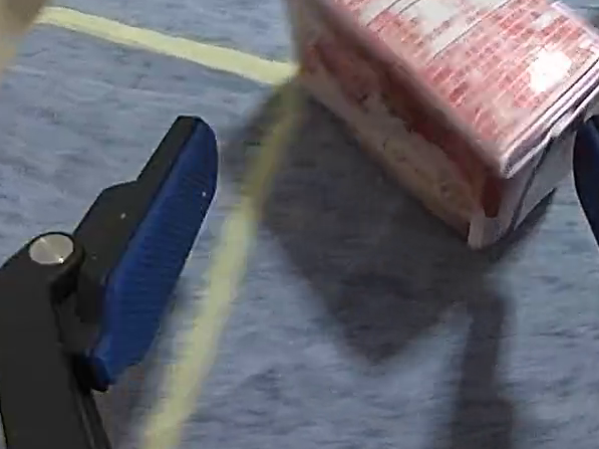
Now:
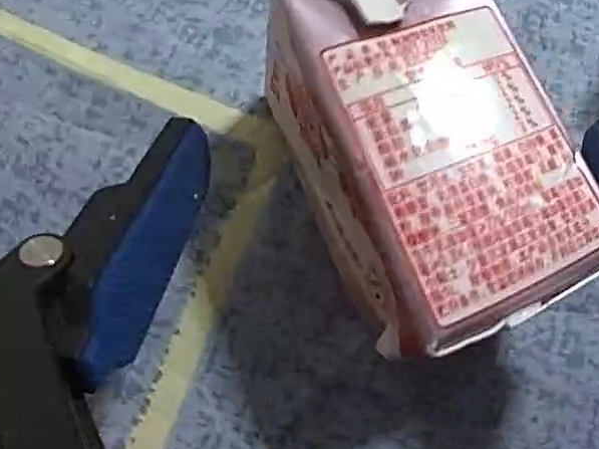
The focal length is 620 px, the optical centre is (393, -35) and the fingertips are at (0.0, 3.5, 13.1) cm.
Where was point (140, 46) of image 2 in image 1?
[178, 19]
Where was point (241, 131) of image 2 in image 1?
[268, 76]
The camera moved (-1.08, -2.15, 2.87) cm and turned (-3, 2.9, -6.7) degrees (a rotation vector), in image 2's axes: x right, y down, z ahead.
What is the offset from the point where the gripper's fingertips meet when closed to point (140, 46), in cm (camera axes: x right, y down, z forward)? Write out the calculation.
Match in image 1: (178, 19)
Lens distortion: large, but it has little effect on this depth
Without the rotation = (178, 19) rotated by (3, -2.9, 6.7) degrees = (140, -41)
Parallax in y = -41 - 46 = -87 px
Pixels from centre = -41 - (-35) = -6 px
Depth = (focal length × move down - pixels from centre × move ahead) / parallax = (620 × (-2.15) - (-6) × 2.87) / (-87) = (-1333 - (-17.22)) / (-87) = -1315.78 / (-87) = 15.1 cm
Right of the camera ≈ -6.6 cm
Down from the camera ≈ 2.1 cm
From the fingertips = (right, down, depth) - fingertips = (-6.6, 2.1, 15.1) - (0.0, 3.5, 13.1) = (-6.6, -1.4, 2.0) cm
Is that point where the fingertips would close? no
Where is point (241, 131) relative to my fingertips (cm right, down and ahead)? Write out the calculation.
Match in image 1: (268, 76)
Lens distortion: small
Without the rotation = (268, 76) rotated by (3, -2.9, 6.7) degrees = (226, 27)
Parallax in y = 27 - 131 = -104 px
Pixels from centre = 27 - (-35) = 62 px
Depth = (focal length × move down - pixels from centre × move ahead) / parallax = (620 × (-2.15) - 62 × 2.87) / (-104) = (-1333 - 177.94) / (-104) = -1510.94 / (-104) = 14.5 cm
Right of the camera ≈ -3.7 cm
Down from the camera ≈ 4.1 cm
From the fingertips = (right, down, depth) - fingertips = (-3.7, 4.1, 14.5) - (0.0, 3.5, 13.1) = (-3.7, 0.6, 1.4) cm
Is that point where the fingertips would close? maybe
